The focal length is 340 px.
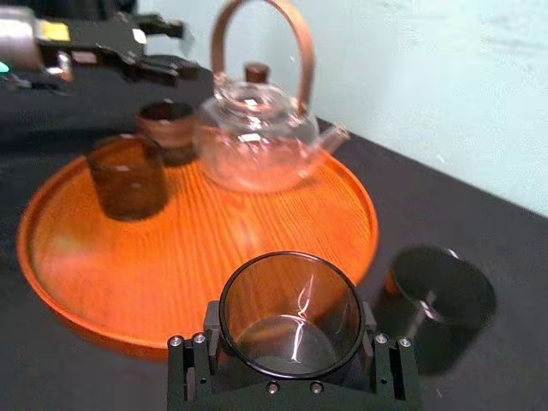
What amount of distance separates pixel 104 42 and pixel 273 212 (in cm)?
24.2

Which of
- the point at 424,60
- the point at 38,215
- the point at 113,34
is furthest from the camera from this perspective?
the point at 424,60

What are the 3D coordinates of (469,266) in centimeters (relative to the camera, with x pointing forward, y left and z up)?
(23.1, -13.3, -3.9)

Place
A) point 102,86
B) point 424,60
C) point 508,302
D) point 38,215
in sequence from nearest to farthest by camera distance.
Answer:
point 508,302 → point 38,215 → point 424,60 → point 102,86

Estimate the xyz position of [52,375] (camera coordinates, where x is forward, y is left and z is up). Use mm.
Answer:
(208, 139, -103)

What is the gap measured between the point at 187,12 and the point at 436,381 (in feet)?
2.725

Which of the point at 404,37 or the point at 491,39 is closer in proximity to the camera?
the point at 491,39

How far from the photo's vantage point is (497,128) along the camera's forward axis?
1.295 ft

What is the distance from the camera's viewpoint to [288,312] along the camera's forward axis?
20.7cm

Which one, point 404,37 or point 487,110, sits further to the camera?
point 404,37

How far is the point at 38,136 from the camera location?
0.456m

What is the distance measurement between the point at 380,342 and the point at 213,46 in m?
0.334

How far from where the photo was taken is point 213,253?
29.6 centimetres

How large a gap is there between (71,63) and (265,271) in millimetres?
304

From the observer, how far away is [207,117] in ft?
1.175

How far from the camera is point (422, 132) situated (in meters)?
0.462

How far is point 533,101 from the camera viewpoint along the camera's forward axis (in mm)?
361

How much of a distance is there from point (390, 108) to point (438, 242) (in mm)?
234

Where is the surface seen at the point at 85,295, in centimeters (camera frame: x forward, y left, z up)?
(25.1, 14.3, -6.4)

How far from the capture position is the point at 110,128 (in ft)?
1.601

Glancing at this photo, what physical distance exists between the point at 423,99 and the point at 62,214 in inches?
17.57

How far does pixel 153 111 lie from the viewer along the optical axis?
1.342ft
